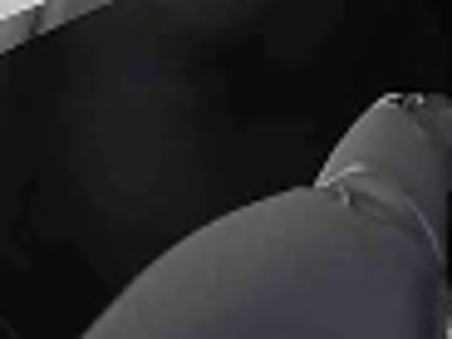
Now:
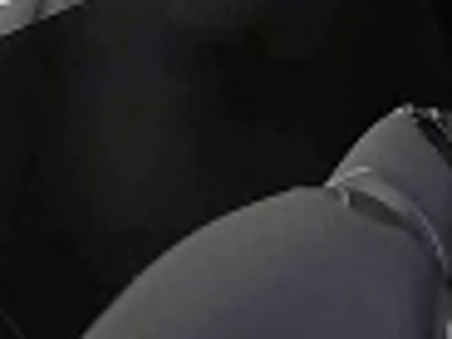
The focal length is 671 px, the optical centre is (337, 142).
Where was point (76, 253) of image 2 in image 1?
[81, 267]
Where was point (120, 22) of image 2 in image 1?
[118, 34]
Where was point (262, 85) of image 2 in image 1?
[262, 92]
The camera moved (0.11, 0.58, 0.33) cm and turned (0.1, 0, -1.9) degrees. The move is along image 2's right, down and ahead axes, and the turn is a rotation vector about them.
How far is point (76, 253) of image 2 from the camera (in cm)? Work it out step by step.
In image 1: (81, 267)
Lens distortion: too large to triangulate
Estimated depth ~ 77.7 cm
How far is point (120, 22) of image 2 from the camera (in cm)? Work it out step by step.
In image 1: (118, 34)
Lens distortion: too large to triangulate
Estimated depth ~ 111.0 cm
